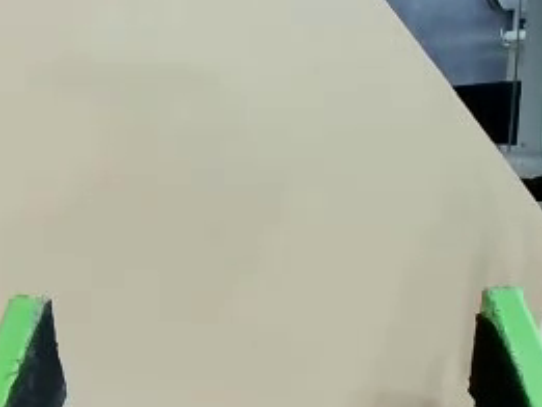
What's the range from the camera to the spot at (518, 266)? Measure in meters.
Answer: ~1.027 m
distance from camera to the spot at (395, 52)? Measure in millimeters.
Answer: ~654 mm
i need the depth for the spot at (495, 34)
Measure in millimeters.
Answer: ~3676 mm
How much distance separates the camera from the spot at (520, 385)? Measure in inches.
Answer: ~4.5 in
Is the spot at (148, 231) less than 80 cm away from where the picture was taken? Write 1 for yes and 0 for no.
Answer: 1
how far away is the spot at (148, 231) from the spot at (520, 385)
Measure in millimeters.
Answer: ~301 mm
